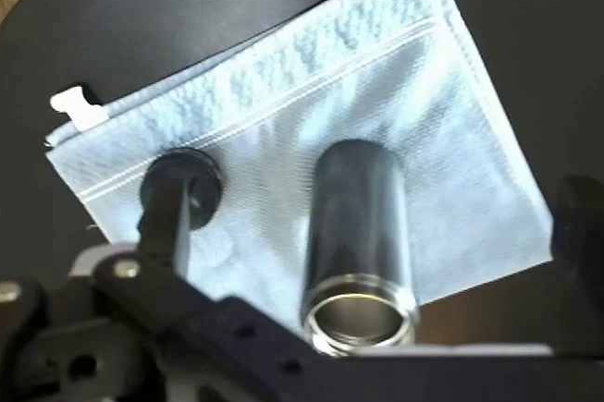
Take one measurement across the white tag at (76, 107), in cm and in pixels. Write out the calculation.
Actual span ~ 4.5 cm
Endpoints: (61, 92), (96, 125)
Span in the image = sqrt((96 - 61)**2 + (125 - 92)**2) = 48 px
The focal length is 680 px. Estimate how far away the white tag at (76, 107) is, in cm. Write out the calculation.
Distance from the camera = focal length * actual span / span in the image = 680 * 4.5 / 48 = 63.8 cm
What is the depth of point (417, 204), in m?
0.620
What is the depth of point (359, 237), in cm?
53.5
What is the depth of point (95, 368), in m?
0.116
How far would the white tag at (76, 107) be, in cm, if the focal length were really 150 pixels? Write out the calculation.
Distance from the camera = focal length * actual span / span in the image = 150 * 4.5 / 48 = 14.1 cm
